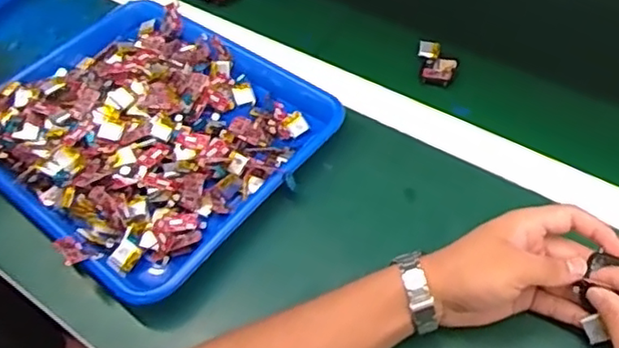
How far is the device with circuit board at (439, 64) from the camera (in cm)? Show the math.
Endpoints: (437, 42), (438, 86)
Real size ≈ 4.6 cm
Size in the image = √((438 - 437)² + (86 - 42)²) = 44 px
Focal length ≈ 620 px
Depth = focal length · real size / size in the image = 620 · 4.6 / 44 = 64.8 cm
